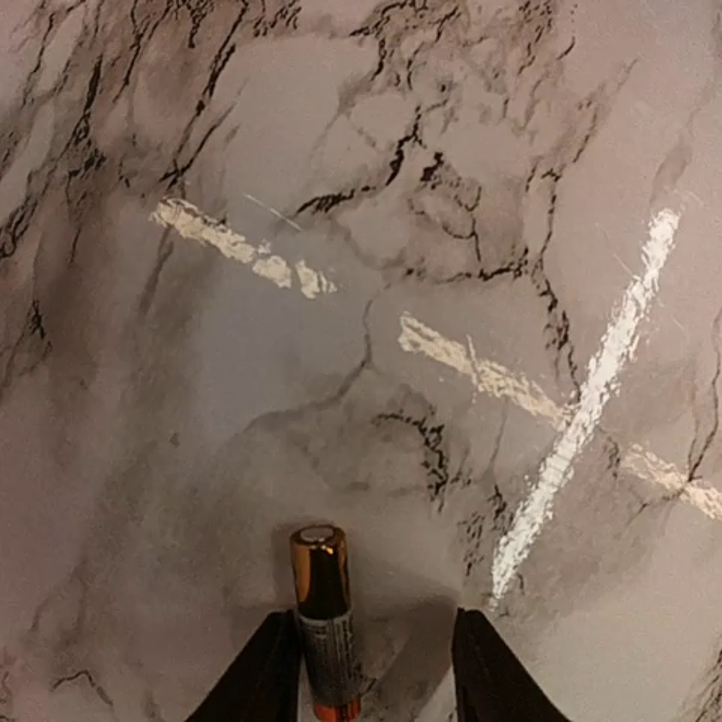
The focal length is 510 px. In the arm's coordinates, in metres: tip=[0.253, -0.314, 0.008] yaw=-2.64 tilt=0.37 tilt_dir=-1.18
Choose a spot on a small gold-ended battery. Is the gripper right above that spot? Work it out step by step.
Small gold-ended battery: pixel (319, 548)
Going straight down, the gripper lands at: (375, 628)
Error right in the image ≈ -0.010 m
Error up in the image ≈ 0.021 m
Image right, in the arm's axes = (cos(yaw), sin(yaw)) = (cos(-2.64), sin(-2.64)) = (-0.877, -0.481)
Image up, in the arm's axes = (-sin(yaw), cos(yaw)) = (0.481, -0.877)
Move = error right * image right + error up * image up = -0.010 * (-0.877, -0.481) + 0.021 * (0.481, -0.877) = (0.019, -0.014) m
Target = tip + move = (0.253, -0.314) + (0.019, -0.014) = (0.272, -0.328) m
Length of the move = sqrt(0.019^2 + (-0.014)^2) = 0.024 m
Lined up (within 0.02 m)? 0.024 >= 0.02, so no
